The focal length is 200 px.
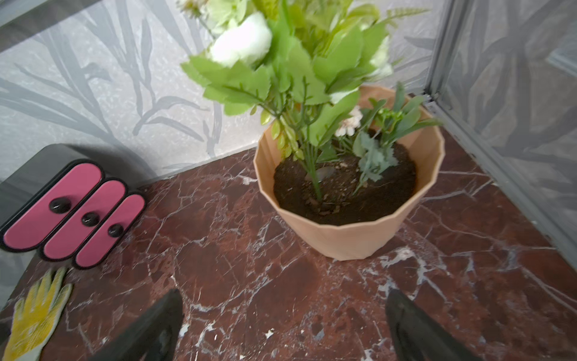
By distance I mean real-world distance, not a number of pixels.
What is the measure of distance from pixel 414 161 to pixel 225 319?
363mm

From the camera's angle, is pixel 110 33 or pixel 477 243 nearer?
pixel 477 243

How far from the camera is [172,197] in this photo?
1.778 feet

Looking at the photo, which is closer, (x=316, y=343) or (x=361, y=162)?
(x=361, y=162)

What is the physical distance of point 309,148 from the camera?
8.84 inches

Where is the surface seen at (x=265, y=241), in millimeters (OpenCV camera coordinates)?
(-33, 107, 395)

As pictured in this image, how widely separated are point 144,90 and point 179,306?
1.666 feet

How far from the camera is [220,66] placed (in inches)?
5.42

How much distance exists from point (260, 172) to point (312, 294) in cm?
20.6

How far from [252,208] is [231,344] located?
0.224 metres

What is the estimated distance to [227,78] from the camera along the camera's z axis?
0.148 metres

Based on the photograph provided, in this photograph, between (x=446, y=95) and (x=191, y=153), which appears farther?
(x=191, y=153)

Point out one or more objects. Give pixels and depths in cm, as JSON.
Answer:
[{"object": "green plant", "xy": [371, 158], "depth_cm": 22.1}]

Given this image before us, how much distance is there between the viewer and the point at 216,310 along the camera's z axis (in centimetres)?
35.2

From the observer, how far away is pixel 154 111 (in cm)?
49.0

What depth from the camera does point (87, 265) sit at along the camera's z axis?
18.29 inches

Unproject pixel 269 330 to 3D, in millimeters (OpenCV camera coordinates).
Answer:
(-19, 213, 314)

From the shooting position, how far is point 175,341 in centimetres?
8.9
